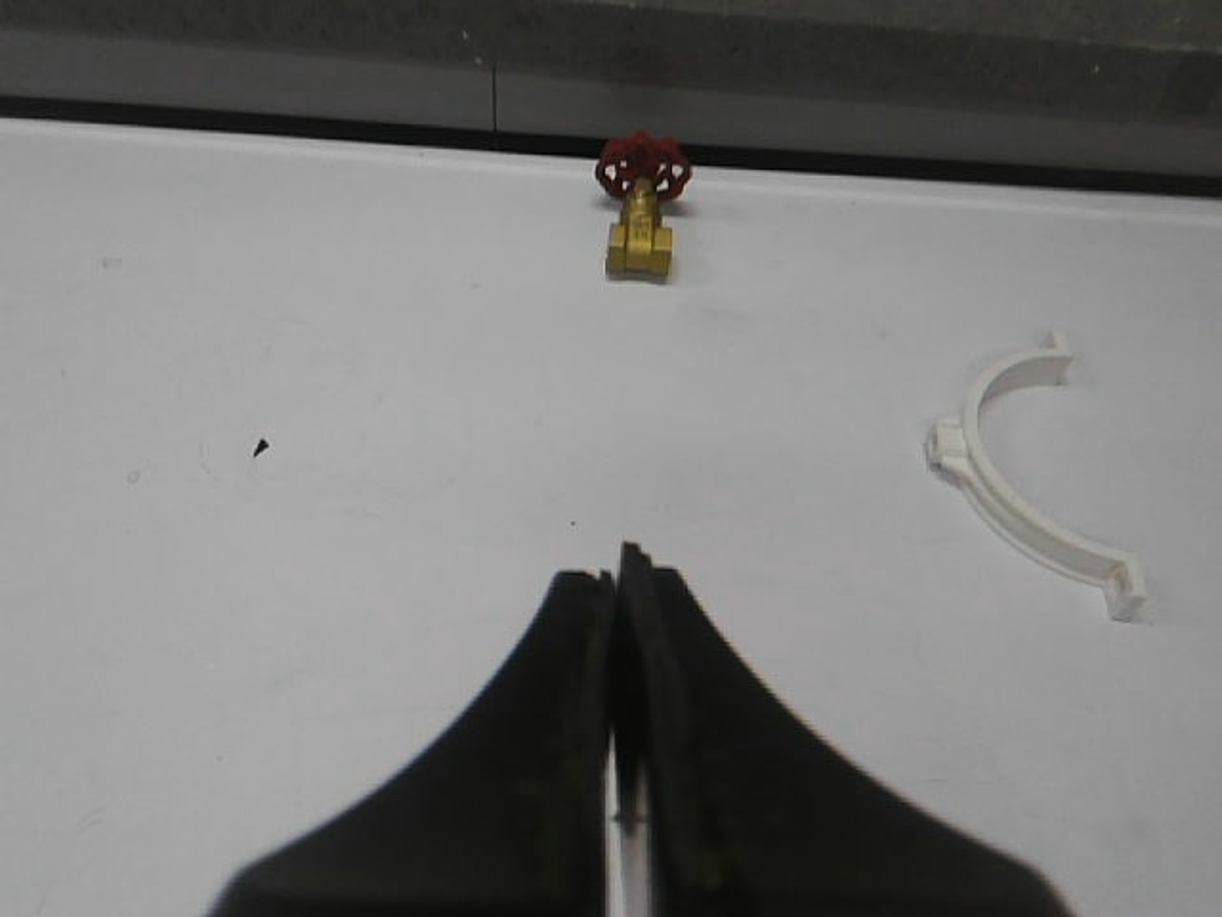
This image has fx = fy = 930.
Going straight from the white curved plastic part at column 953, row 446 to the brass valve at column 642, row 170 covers 8.8 in.
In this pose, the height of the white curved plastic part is 0.7 in.
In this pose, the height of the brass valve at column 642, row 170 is 1.8 in.
